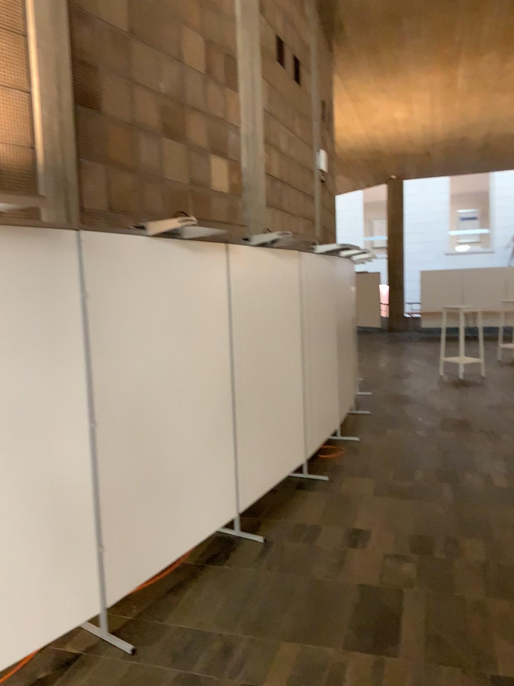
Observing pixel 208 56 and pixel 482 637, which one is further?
pixel 208 56

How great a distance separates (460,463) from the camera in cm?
483

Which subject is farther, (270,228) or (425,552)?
(270,228)

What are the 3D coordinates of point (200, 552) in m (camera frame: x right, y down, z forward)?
(-0.34, 1.32, 3.46)

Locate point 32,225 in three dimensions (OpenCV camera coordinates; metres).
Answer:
(-0.92, -0.45, 2.33)

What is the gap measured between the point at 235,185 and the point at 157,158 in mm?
923

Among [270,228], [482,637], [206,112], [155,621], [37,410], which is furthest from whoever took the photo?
[270,228]

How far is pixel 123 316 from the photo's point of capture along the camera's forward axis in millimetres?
2828

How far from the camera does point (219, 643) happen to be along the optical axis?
2.63 metres

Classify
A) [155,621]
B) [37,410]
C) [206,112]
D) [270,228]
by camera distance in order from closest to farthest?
[37,410] < [155,621] < [206,112] < [270,228]

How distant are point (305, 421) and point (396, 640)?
248 cm

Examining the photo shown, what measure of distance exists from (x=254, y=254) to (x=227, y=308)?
21.3 inches

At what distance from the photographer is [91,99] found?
9.69 ft

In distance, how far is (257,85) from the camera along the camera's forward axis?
15.0 ft

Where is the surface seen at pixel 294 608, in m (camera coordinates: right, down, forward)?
(0.20, 1.38, 2.89)

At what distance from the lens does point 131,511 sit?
2.90 meters

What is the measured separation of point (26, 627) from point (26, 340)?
1.21 metres

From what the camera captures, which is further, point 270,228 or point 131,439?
point 270,228

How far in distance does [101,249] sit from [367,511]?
262 centimetres

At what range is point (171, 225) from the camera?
306cm

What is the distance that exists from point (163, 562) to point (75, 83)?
2567 mm

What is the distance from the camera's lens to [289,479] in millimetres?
4711

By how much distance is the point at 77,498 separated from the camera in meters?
2.60
